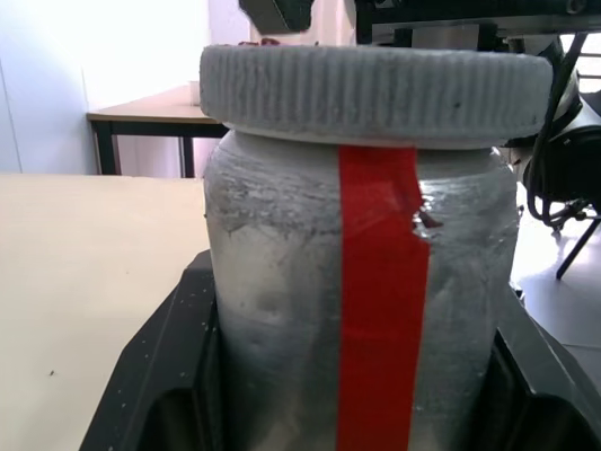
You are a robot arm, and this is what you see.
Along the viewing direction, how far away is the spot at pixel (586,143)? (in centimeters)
roughly 28.5 cm
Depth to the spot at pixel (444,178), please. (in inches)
roughly 2.3 in
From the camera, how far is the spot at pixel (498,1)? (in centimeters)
roughly 13.2 cm
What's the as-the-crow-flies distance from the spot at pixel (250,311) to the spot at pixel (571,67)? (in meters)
roughly 0.262 m
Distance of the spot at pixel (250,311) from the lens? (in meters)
roughly 0.061 m
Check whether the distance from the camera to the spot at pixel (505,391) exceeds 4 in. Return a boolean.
false
